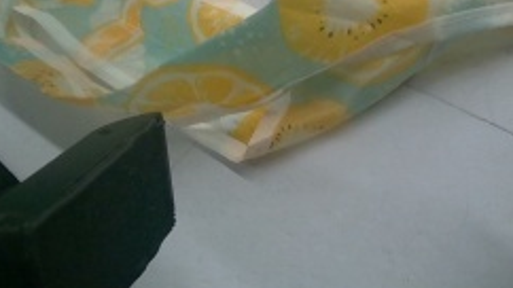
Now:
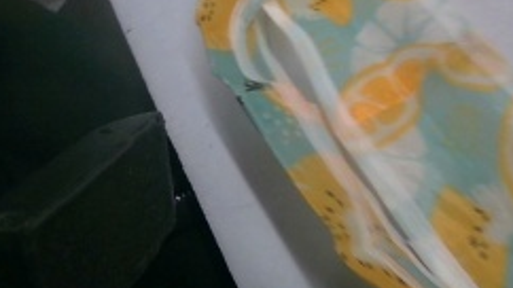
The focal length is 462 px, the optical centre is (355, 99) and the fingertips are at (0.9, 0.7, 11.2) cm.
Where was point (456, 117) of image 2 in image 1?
[162, 25]
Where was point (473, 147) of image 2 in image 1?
[175, 37]
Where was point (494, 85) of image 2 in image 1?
out of view
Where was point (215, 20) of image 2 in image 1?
out of view
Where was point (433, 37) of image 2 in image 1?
out of view
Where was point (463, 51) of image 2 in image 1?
out of view
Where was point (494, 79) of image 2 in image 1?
out of view
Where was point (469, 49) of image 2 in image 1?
out of view
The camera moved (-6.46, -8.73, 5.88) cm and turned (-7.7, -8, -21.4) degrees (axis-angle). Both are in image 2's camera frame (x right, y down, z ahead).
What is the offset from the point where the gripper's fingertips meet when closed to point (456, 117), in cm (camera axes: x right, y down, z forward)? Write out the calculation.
In image 1: (162, 25)
Lens distortion: small
With the camera's turn undone = (162, 25) rotated by (7.7, 8, 21.4) degrees = (278, -89)
Disparity in y = -89 - 117 = -206 px
Pixels from centre = -89 - 99 = -188 px
Depth = (focal length × move down - pixels from centre × move ahead) / disparity = (462 × (-8.73) - (-188) × 5.88) / (-206) = (-4033.26 - (-1105.44)) / (-206) = -2927.82 / (-206) = 14.2 cm
Right of the camera = (x - centre x) × depth / focal length = (456 - 355) × 14.2 / 462 = 3.1 cm
Down from the camera = (y - centre y) × depth / focal length = (117 - 99) × 14.2 / 462 = 0.6 cm
From the fingertips = (right, down, depth) - fingertips = (3.1, 0.6, 14.2) - (0.9, 0.7, 11.2) = (2.2, -0.1, 3.0) cm
Would closing now pinch that exact spot? no
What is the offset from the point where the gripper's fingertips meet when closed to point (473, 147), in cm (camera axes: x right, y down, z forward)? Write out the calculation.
In image 1: (175, 37)
Lens distortion: small
With the camera's turn undone = (175, 37) rotated by (7.7, 8, 21.4) degrees = (285, -73)
Disparity in y = -73 - 147 = -220 px
Pixels from centre = -73 - 99 = -172 px
Depth = (focal length × move down - pixels from centre × move ahead) / disparity = (462 × (-8.73) - (-172) × 5.88) / (-220) = (-4033.26 - (-1011.36)) / (-220) = -3021.9 / (-220) = 13.7 cm
Right of the camera = (x - centre x) × depth / focal length = (473 - 355) × 13.7 / 462 = 3.5 cm
Down from the camera = (y - centre y) × depth / focal length = (147 - 99) × 13.7 / 462 = 1.4 cm
From the fingertips = (right, down, depth) - fingertips = (3.5, 1.4, 13.7) - (0.9, 0.7, 11.2) = (2.6, 0.7, 2.5) cm
Would closing now pinch that exact spot? no
